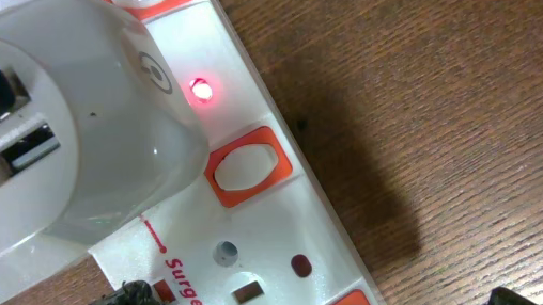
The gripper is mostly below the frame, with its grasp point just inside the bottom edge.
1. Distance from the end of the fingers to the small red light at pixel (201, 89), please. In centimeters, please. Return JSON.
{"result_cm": 6.7}
